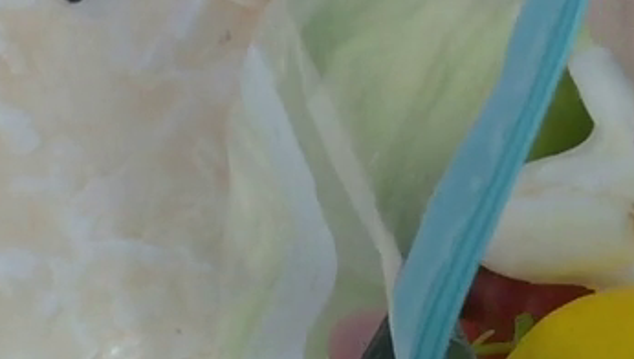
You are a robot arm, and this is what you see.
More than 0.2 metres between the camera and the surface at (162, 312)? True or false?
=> true
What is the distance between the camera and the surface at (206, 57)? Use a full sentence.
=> The surface at (206, 57) appears at a camera distance of 0.364 metres.
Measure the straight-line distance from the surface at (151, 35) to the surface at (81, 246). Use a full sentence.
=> The direct distance between the surface at (151, 35) and the surface at (81, 246) works out to 0.096 metres.
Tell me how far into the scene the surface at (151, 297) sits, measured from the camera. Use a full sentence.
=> The distance from the camera to the surface at (151, 297) is 0.347 metres.
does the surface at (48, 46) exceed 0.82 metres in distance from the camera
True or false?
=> false
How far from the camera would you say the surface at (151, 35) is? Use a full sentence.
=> The surface at (151, 35) is at a depth of 0.361 metres.
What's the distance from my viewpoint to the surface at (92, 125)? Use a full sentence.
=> In this image, the depth of the surface at (92, 125) is roughly 0.352 metres.
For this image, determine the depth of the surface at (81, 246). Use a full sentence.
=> The surface at (81, 246) is at a depth of 0.345 metres.
